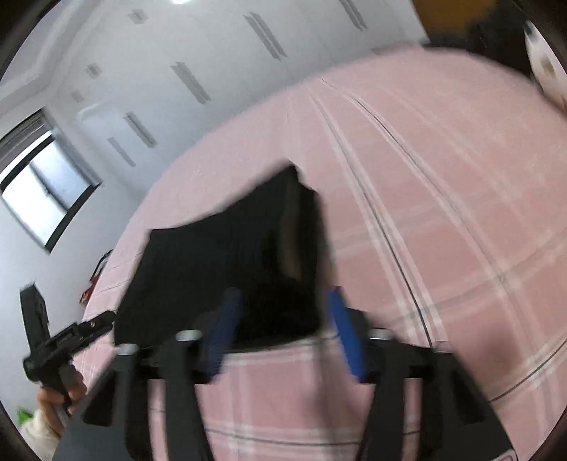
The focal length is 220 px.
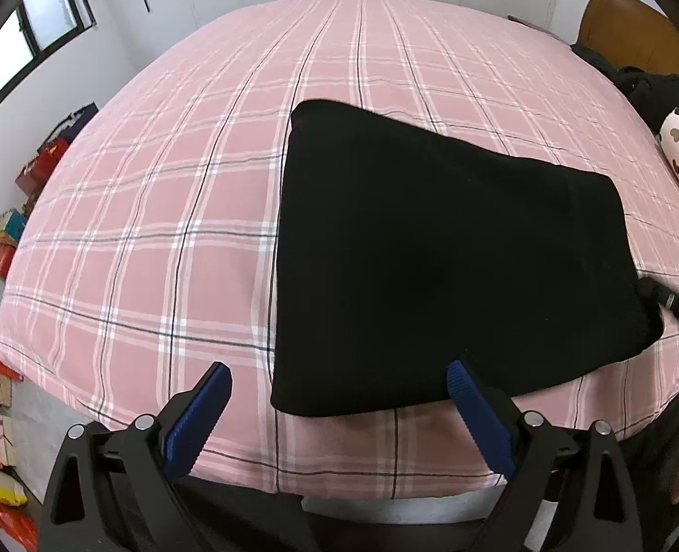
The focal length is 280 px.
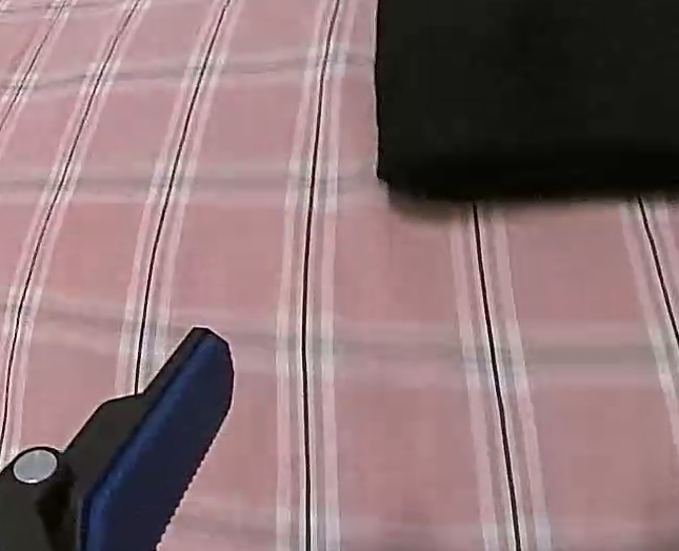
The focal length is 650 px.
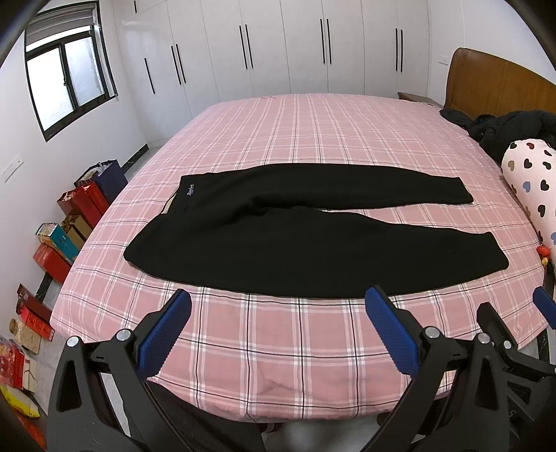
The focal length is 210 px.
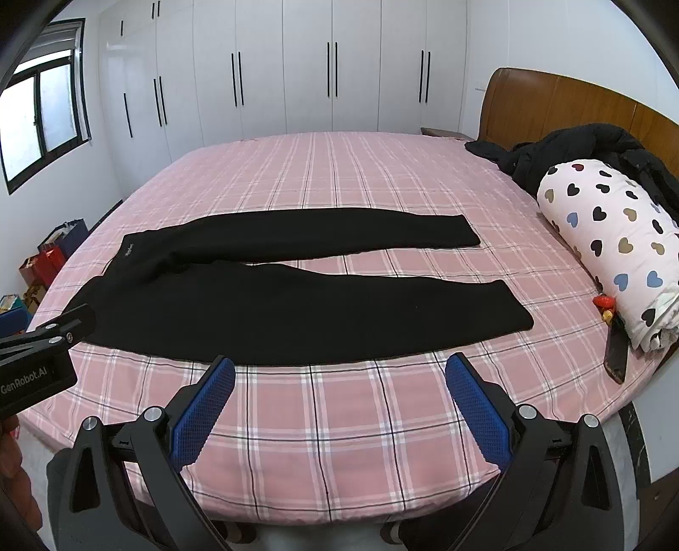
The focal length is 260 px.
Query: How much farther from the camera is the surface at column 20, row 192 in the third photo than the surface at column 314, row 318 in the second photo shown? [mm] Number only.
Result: 211
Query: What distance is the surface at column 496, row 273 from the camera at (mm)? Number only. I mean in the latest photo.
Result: 454
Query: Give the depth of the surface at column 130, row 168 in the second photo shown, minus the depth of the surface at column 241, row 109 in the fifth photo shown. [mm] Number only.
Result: -1262
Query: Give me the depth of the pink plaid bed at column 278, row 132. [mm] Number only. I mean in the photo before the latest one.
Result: 753
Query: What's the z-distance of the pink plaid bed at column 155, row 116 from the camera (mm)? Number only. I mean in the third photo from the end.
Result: 386
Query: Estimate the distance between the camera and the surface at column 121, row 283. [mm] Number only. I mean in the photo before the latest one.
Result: 343
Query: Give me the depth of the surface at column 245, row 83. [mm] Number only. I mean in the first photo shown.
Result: 1350
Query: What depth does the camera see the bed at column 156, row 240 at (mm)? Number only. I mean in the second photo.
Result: 218
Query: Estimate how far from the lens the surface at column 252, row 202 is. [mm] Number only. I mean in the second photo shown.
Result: 228
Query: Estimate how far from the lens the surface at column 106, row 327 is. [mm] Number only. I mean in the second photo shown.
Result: 185
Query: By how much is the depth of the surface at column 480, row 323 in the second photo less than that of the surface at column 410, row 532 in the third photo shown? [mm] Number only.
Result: 89
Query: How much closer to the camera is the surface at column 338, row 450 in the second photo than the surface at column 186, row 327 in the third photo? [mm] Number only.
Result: 165
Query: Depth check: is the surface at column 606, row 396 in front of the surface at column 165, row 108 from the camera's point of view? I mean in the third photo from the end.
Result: Yes
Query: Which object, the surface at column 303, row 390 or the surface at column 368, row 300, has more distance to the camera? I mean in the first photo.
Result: surface at column 368, row 300
